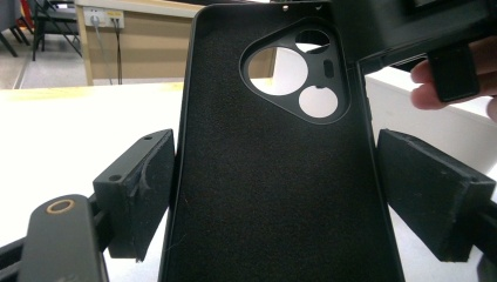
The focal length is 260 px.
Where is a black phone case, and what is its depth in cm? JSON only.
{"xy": [280, 217], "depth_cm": 8.3}
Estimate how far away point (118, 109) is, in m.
0.321
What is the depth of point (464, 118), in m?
0.204
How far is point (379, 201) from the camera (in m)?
0.085
